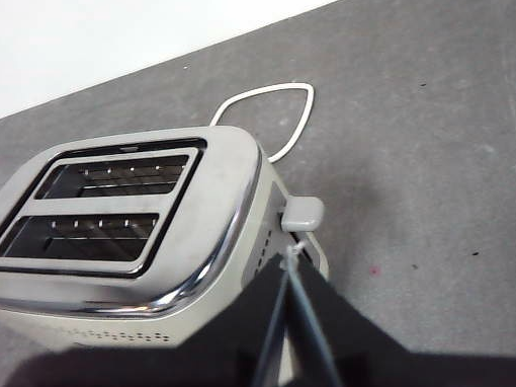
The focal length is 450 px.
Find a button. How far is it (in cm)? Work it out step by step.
Pixel: (301, 212)
Opposite edges: (282, 213), (323, 215)
Size in the image = √((323 − 282)² + (215 − 213)²) = 41 px
True size ≈ 2.9 cm
Distance from the camera = focal length × true size ÷ size in the image = 450 × 2.9 ÷ 41 = 31.8 cm
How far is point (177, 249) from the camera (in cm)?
27.2
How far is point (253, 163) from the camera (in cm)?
30.2
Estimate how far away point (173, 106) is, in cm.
72.3
